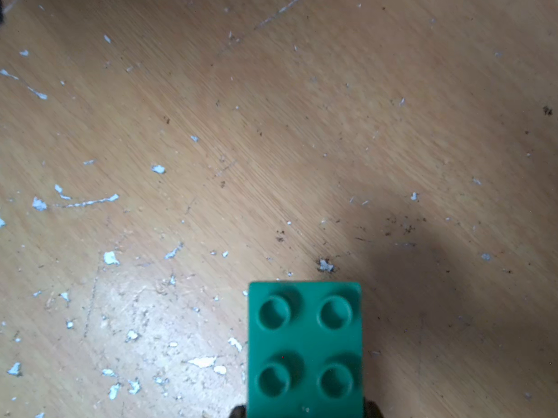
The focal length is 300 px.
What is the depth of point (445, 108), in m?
0.157
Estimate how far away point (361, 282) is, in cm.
15.8
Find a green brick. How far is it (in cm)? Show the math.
Pixel: (305, 351)
Opposite edges: (247, 402), (363, 402)
Apparent size = 363 - 247 = 116 px
True size ≈ 3.1 cm
Distance from the camera = focal length × true size / apparent size = 300 × 3.1 / 116 = 8.0 cm
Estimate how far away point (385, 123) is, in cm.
15.9
